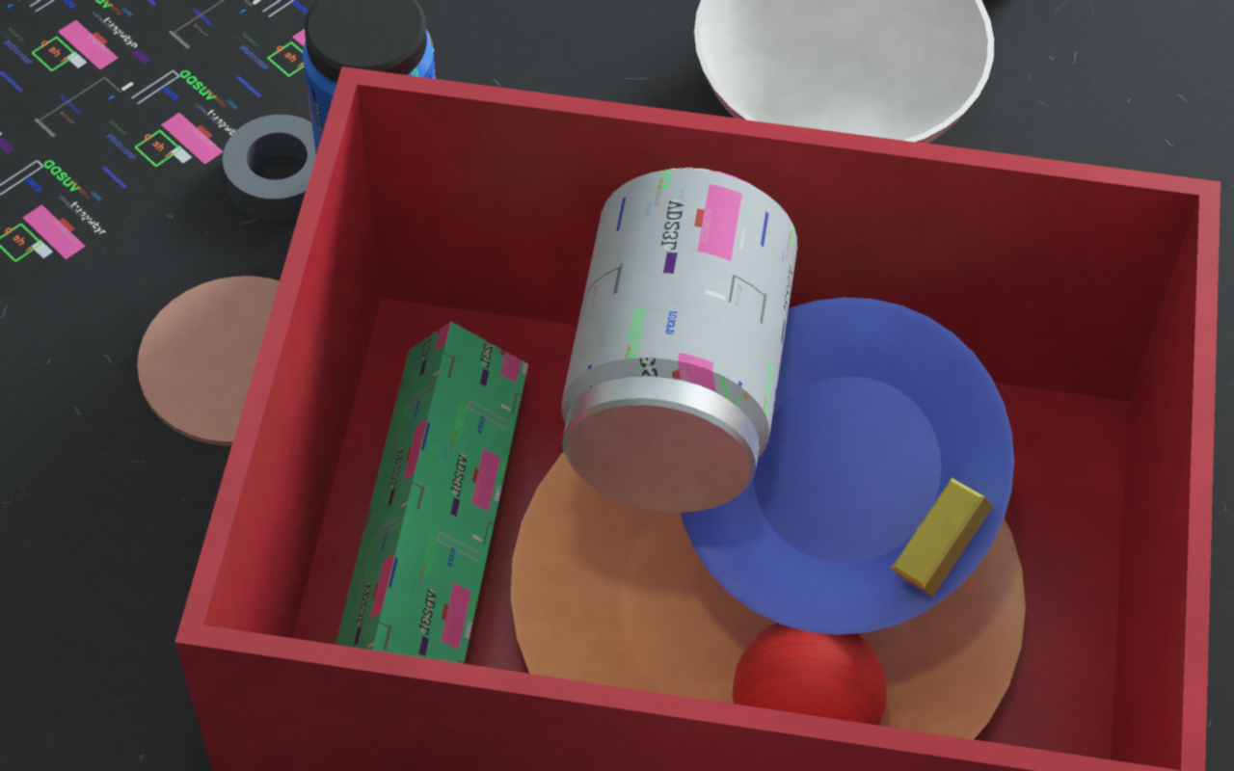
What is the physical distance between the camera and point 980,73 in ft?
4.225

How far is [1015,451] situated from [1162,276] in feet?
0.403

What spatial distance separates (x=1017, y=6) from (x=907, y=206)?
297 mm

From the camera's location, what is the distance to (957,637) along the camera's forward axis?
3.733 feet

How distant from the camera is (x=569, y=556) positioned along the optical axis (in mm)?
1157

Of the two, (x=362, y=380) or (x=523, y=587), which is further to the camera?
(x=362, y=380)

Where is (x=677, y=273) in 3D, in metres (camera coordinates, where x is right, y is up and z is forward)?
(0.025, 0.047, 1.026)

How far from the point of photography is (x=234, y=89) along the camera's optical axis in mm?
2203

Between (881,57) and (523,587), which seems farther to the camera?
(881,57)

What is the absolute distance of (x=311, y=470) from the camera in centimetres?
113.6

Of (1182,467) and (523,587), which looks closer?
(1182,467)

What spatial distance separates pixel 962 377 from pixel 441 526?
0.813ft

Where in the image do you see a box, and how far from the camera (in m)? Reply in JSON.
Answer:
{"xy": [435, 499], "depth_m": 1.131}

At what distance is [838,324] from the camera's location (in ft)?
3.615

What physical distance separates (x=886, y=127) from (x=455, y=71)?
237 millimetres

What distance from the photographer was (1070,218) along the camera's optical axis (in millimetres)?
1115

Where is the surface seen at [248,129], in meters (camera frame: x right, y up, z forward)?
(-0.195, 0.135, 1.294)

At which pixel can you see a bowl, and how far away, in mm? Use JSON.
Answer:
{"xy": [847, 63], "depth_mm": 1346}

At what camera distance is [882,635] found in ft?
3.762
